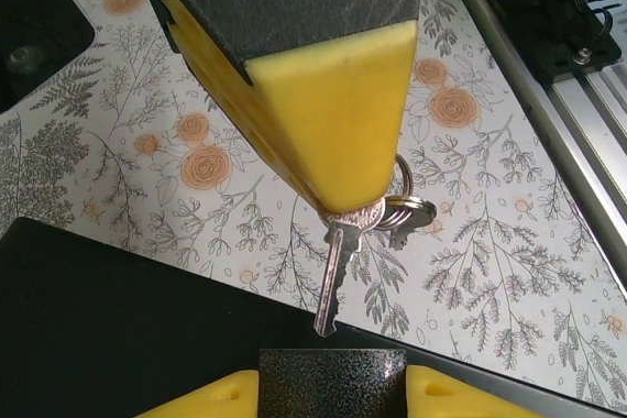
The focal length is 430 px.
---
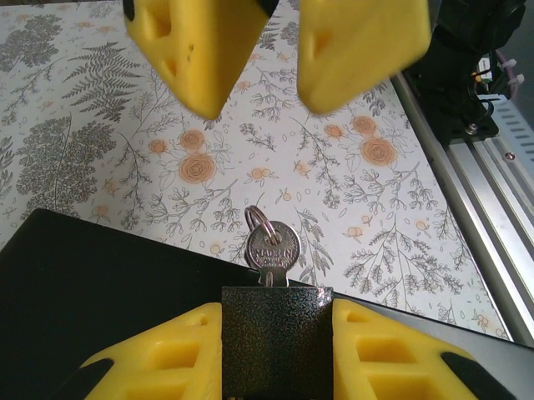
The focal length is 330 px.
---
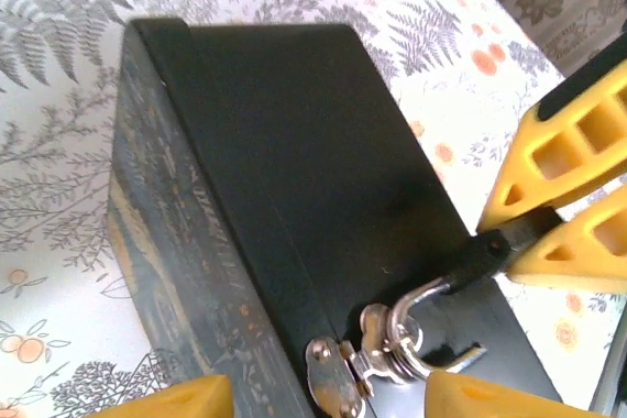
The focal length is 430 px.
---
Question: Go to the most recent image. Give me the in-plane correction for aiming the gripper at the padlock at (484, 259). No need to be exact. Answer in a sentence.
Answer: Before approaching the padlock at (484, 259), the arm must first move 4 centimetres to the right and 1 centimetre up.

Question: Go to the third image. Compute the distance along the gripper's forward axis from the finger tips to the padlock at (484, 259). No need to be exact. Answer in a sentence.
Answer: Along the tool axis, the padlock at (484, 259) sits beyond the tool tip by 4 centimetres.

